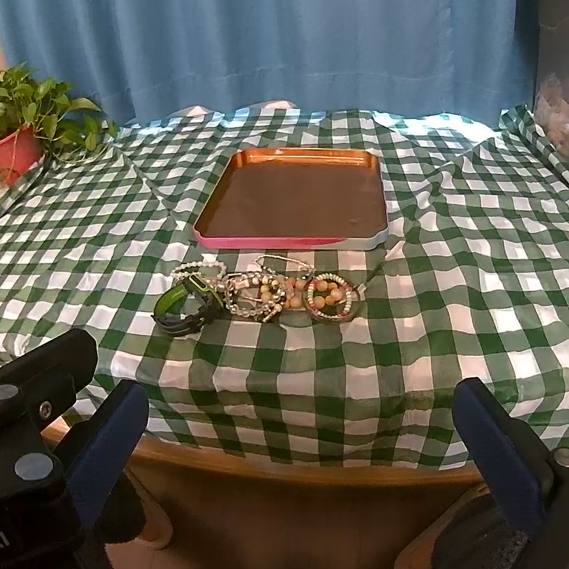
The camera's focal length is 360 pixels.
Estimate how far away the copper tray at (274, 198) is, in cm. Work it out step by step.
Physical size ≈ 25.7 cm
Edge pixels: (209, 199), (384, 199)
Apparent size = 384 - 209 = 175 px
Depth = focal length · physical size / apparent size = 360 · 25.7 / 175 = 52.9 cm
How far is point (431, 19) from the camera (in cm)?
53.5
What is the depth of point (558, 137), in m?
0.553
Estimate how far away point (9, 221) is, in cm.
55.9
